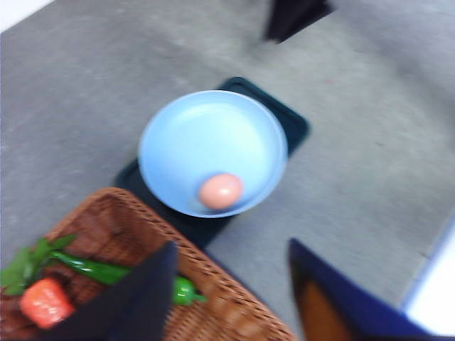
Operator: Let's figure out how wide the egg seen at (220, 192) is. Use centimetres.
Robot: 5.7
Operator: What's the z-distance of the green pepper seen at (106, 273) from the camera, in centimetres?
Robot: 37.0
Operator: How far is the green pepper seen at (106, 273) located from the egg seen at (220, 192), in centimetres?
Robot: 16.2
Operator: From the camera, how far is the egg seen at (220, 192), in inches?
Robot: 16.2
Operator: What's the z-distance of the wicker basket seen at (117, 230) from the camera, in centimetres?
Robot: 42.1
